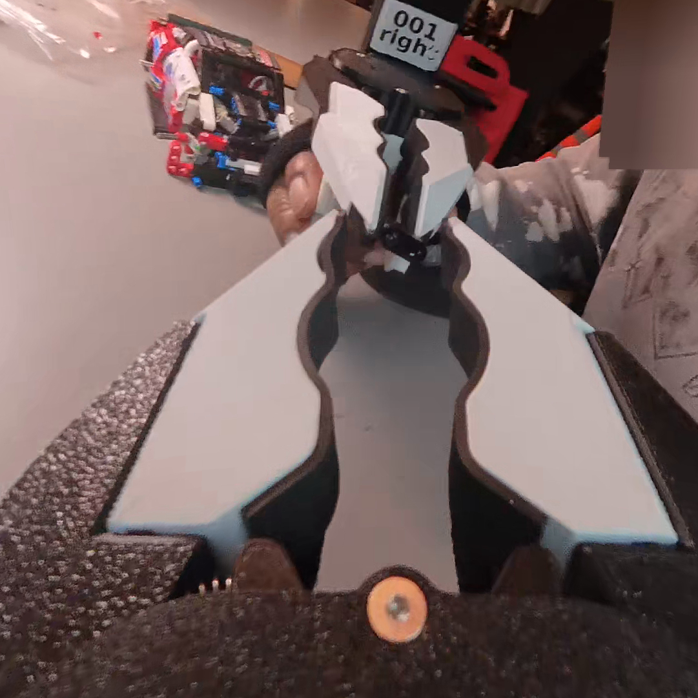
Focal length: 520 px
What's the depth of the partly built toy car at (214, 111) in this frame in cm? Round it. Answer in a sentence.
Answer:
Measured from the camera, the partly built toy car at (214, 111) is 41 centimeters away.
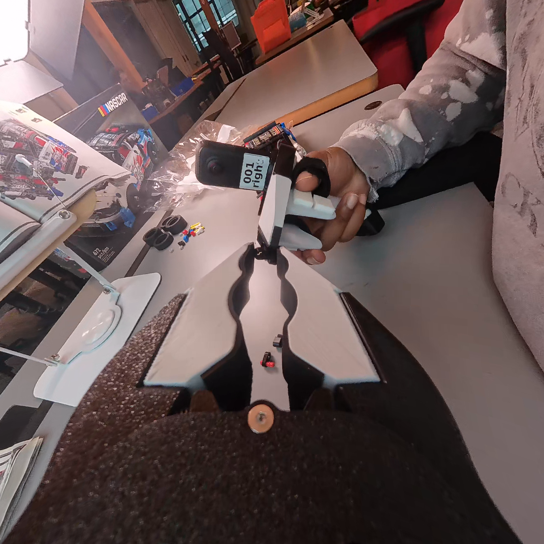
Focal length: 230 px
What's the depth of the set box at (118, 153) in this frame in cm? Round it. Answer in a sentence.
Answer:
Measured from the camera, the set box at (118, 153) is 57 centimeters away.
